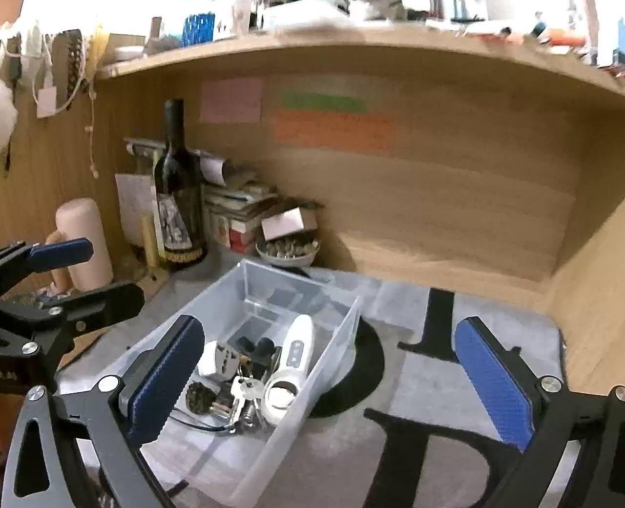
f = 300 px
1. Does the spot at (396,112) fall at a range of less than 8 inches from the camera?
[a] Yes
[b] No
b
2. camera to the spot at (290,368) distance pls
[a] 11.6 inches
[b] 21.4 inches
a
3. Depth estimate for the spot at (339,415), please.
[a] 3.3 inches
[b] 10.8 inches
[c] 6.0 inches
b
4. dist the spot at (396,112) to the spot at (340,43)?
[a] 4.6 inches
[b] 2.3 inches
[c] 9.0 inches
c
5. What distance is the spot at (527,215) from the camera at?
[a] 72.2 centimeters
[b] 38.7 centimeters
b
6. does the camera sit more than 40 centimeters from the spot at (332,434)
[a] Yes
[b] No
b
